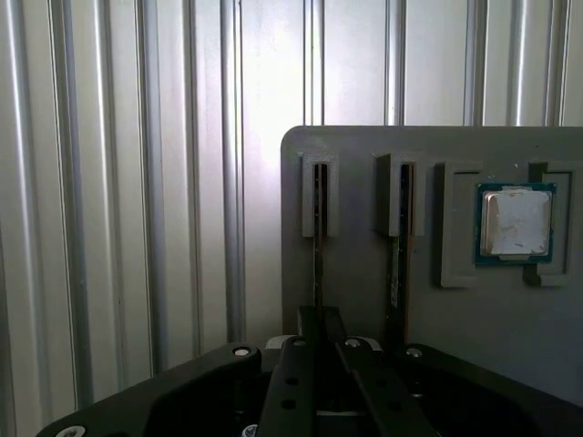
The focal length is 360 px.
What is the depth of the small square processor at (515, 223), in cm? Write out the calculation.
Real size ~ 3.6 cm
Edges: (515, 185), (515, 263)
Size in the image = 263 - 185 = 78 px
Distance = focal length * real size / size in the image = 360 * 3.6 / 78 = 16.6 cm
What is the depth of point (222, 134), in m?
0.17
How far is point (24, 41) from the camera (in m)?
0.17
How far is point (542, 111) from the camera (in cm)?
17.3
